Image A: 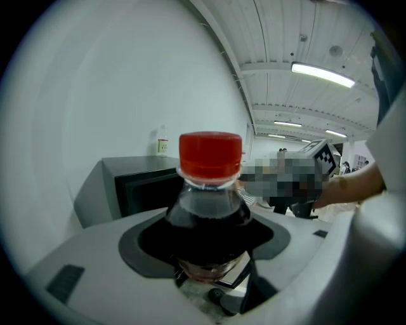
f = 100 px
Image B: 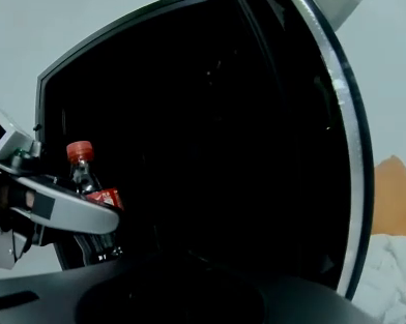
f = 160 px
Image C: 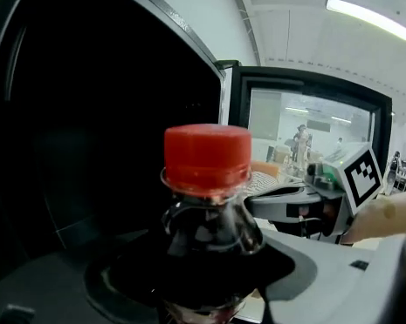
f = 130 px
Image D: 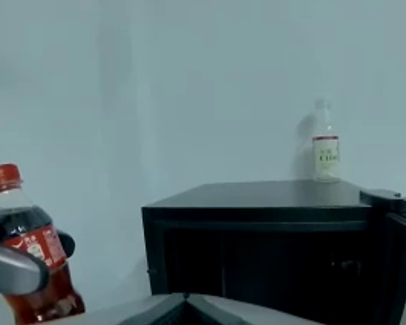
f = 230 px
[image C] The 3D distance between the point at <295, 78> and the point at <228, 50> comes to 133.1 cm.
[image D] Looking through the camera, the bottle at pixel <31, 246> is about 13.2 cm away.
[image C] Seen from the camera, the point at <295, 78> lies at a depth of 21.5 cm.
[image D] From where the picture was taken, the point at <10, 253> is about 10.9 cm away.
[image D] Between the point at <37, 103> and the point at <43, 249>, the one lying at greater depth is the point at <37, 103>.
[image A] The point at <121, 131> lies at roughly 38.7 cm from the camera.
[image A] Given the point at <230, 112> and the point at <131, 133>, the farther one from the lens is the point at <230, 112>.
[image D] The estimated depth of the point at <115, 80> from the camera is 72.2 cm.
